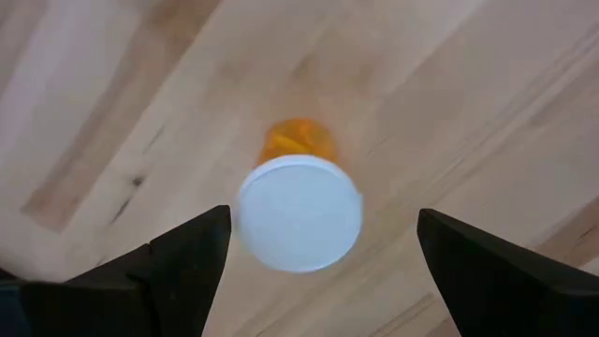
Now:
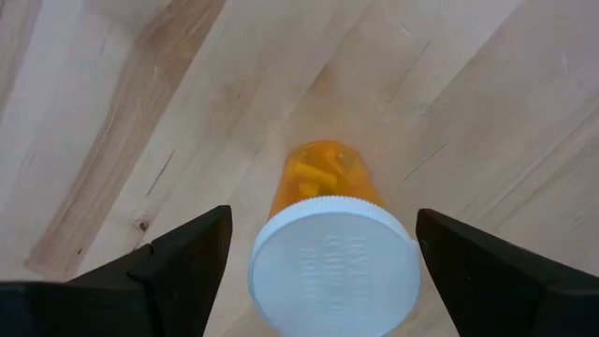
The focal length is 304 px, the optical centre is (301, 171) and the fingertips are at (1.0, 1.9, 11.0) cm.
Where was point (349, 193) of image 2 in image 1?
[316, 154]
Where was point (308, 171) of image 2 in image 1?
[285, 142]
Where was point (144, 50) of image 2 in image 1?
[151, 27]
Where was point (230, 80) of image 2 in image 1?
[224, 60]
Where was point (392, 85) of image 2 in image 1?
[360, 77]
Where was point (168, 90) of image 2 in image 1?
[170, 62]
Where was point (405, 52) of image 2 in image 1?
[371, 50]
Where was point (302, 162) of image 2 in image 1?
[282, 135]
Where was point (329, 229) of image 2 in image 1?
[299, 177]
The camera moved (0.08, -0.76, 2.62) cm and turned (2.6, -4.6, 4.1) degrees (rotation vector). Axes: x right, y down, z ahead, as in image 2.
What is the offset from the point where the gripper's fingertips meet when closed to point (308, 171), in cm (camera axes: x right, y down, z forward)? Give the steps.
Match in image 1: (285, 142)
Lens distortion: small
Without the rotation = (285, 142) rotated by (-2.6, 4.6, -4.1) degrees = (308, 156)
Parallax in y = 156 - 171 = -15 px
Pixels from centre = 156 - 171 = -15 px
Depth = (focal length × move down - pixels from centre × move ahead) / parallax = (304 × (-0.76) - (-15) × 2.62) / (-15) = (-231.04 - (-39.3)) / (-15) = -191.74 / (-15) = 12.8 cm
Right of the camera = (x - centre x) × depth / focal length = (308 - 301) × 12.8 / 304 = 0.3 cm
Down from the camera = (y - centre y) × depth / focal length = (171 - 171) × 12.8 / 304 = 0.0 cm
Offset = (right, down, depth) - fingertips = (0.3, 0.0, 12.8) - (1.0, 1.9, 11.0) = (-0.7, -1.9, 1.8) cm
If I closed now, would that point be between the fingertips? no
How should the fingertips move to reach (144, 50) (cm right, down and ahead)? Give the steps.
Match in image 1: (151, 27)
Lens distortion: small
Without the rotation = (151, 27) rotated by (-2.6, 4.6, -4.1) degrees = (174, 58)
Parallax in x = 174 - 144 = 30 px
Pixels from centre = 174 - 301 = -127 px
Depth = (focal length × move right - pixels from centre × move ahead) / parallax = (304 × 0.08 - (-127) × 2.62) / 30 = (24.32 - (-332.74)) / 30 = 357.06 / 30 = 11.9 cm
Right of the camera = (x - centre x) × depth / focal length = (144 - 301) × 11.9 / 304 = -6.1 cm
Down from the camera = (y - centre y) × depth / focal length = (50 - 171) × 11.9 / 304 = -4.7 cm
Offset = (right, down, depth) - fingertips = (-6.1, -4.7, 11.9) - (1.0, 1.9, 11.0) = (-7.1, -6.6, 0.9) cm
If I closed now, would that point be between the fingertips? no
